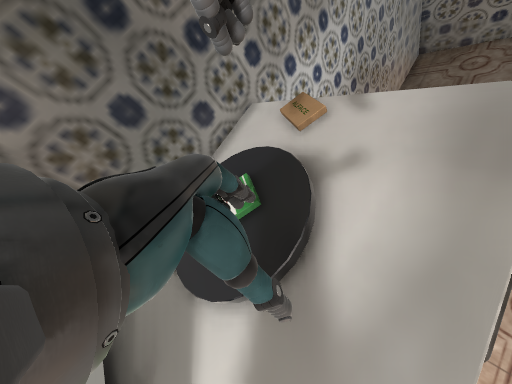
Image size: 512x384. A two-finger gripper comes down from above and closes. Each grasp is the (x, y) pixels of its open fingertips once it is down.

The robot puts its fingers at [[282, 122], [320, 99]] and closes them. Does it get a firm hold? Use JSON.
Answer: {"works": true}

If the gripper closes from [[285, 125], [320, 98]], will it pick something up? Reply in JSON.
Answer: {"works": true}

